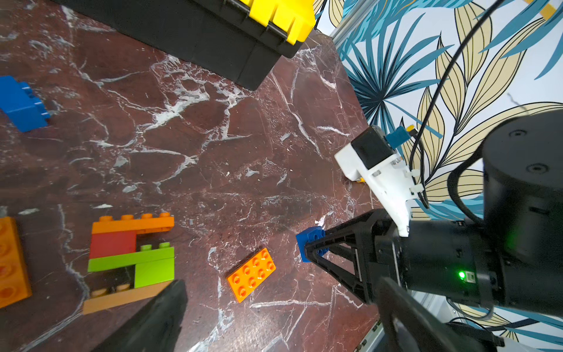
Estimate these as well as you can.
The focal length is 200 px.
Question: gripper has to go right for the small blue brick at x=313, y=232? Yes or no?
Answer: yes

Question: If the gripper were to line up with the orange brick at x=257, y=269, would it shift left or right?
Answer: left

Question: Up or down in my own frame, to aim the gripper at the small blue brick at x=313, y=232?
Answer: down

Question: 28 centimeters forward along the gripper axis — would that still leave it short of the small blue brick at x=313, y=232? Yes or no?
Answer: no

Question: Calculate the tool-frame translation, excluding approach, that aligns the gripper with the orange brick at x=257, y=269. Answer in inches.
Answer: left by 1.2 inches and down by 5.4 inches

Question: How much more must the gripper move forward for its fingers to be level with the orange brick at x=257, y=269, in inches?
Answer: around 4.7 inches

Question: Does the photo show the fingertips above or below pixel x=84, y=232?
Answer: below

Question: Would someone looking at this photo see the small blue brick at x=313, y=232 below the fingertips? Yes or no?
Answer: no

